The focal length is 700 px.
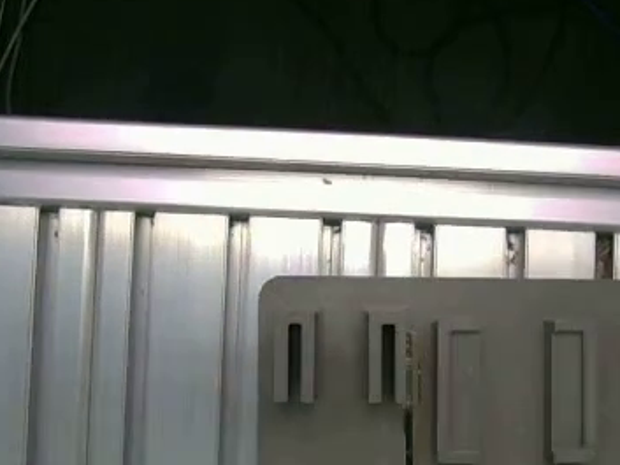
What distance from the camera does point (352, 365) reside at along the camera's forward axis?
0.938 ft

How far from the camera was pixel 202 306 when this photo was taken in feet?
0.982

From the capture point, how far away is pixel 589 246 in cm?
29.6

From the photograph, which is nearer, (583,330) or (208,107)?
(583,330)

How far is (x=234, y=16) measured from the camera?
3.885 feet

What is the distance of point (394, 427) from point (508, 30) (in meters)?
1.020

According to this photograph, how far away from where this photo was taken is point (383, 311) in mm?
268

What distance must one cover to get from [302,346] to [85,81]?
1023 mm

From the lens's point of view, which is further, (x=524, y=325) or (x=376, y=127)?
(x=376, y=127)

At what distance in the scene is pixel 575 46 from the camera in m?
1.158

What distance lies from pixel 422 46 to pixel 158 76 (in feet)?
1.419

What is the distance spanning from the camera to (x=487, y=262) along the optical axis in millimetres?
296

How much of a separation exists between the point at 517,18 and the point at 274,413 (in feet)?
3.427

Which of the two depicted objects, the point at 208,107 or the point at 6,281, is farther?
the point at 208,107

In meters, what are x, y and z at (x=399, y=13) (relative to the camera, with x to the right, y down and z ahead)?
(0.150, -0.361, 1.174)

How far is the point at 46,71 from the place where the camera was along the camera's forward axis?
1.186m

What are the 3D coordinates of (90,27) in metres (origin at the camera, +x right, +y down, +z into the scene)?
(-0.353, -0.331, 1.193)

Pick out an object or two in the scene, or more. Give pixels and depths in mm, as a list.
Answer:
- ribbed aluminium table (23, 388): 297 mm
